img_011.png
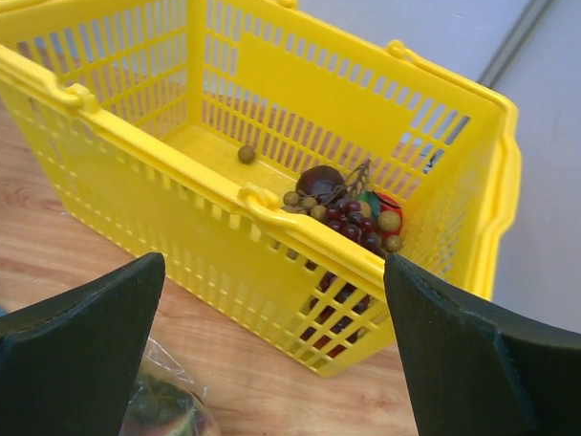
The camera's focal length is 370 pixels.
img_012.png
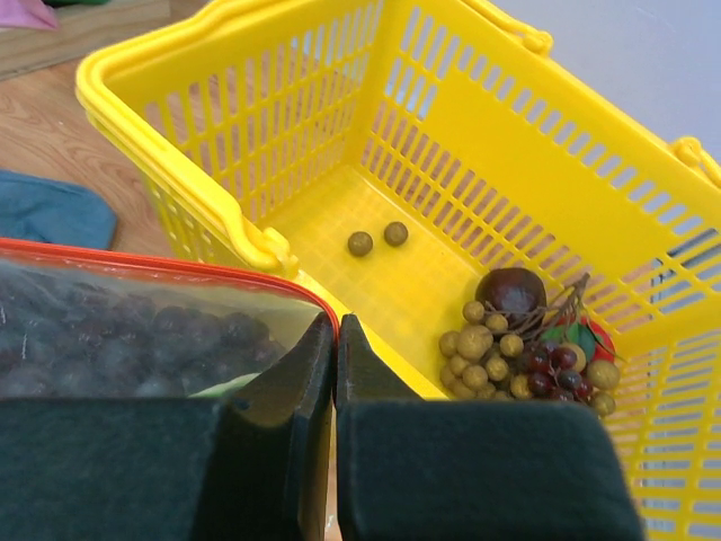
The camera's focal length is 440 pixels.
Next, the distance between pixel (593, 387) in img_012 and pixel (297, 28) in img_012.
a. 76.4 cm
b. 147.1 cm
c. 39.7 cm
c. 39.7 cm
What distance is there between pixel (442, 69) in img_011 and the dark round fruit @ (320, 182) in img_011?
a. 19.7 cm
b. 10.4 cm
a. 19.7 cm
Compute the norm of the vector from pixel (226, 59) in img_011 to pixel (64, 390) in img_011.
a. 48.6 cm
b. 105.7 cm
a. 48.6 cm
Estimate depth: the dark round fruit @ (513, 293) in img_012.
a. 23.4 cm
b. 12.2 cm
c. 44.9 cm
c. 44.9 cm
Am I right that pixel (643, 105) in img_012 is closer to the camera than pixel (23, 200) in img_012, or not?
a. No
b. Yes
a. No
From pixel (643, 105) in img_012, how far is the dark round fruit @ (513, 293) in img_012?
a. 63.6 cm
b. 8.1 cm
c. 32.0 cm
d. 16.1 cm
c. 32.0 cm
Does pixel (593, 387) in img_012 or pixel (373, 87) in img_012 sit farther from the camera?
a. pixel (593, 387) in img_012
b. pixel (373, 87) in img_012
b. pixel (373, 87) in img_012
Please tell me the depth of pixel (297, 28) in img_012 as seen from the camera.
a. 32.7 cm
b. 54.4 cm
a. 32.7 cm
